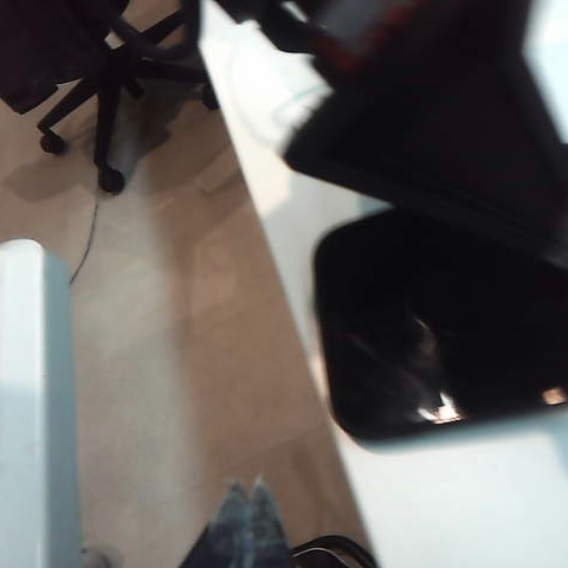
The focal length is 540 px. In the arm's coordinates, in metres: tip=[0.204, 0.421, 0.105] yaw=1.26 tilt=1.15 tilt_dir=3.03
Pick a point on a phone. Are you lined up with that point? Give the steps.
Phone: at (479, 343)
Going straight down, the gripper lands at: (369, 541)
Error right in the image ≈ 0.039 m
Error up in the image ≈ 0.053 m
Image right, in the arm's axes = (cos(yaw), sin(yaw)) = (cos(1.26), sin(1.26)) = (0.306, 0.952)
Image up, in the arm's axes = (-sin(yaw), cos(yaw)) = (-0.952, 0.306)
Move = error right · image right + error up · image up = 0.039 · (0.306, 0.952) + 0.053 · (-0.952, 0.306) = (-0.039, 0.053) m
Goal = tip + move = (0.204, 0.421) + (-0.039, 0.053) = (0.165, 0.474) m
Distance to move = √((-0.039)² + 0.053²) = 0.066 m
Lined up (within 0.02 m)? 0.066 ≥ 0.02, so no
